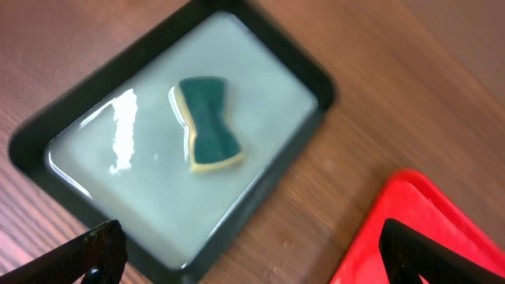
- Along the gripper's pointing direction, how far is the fingertip plane from the small black-rimmed tray at pixel x=140, y=165? Roughly is fine. Reply in plain English.
- 14 centimetres forward.
- How far forward along the gripper's axis does the green-topped sponge sit relative to the gripper's fingertips? Roughly is fine. Reply in plain English.
- About 15 centimetres.
- In this wrist-cam shot, is the green-topped sponge right of the fingers?
- no
- Measure the gap from the fingertips to the red tray at pixel x=413, y=202. Roughly is fine. Reply in plain English.
- My estimate: 32 centimetres.
- In this picture, the small black-rimmed tray at pixel x=140, y=165 is left of the gripper or right? Reply in plain English.
- left
